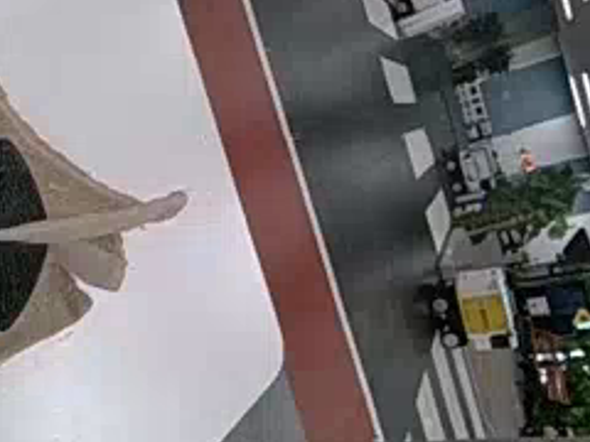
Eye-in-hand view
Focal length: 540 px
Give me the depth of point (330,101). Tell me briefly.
From the lens, point (330,101) is about 4.194 m away.

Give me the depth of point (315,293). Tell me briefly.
From the lens, point (315,293) is about 3.053 m away.

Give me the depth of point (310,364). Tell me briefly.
From the lens, point (310,364) is about 2.757 m away.

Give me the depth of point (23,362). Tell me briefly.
From the lens, point (23,362) is about 0.288 m away.

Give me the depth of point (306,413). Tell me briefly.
From the lens, point (306,413) is about 2.581 m away.

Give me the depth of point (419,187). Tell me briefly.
From the lens, point (419,187) is about 6.505 m away.

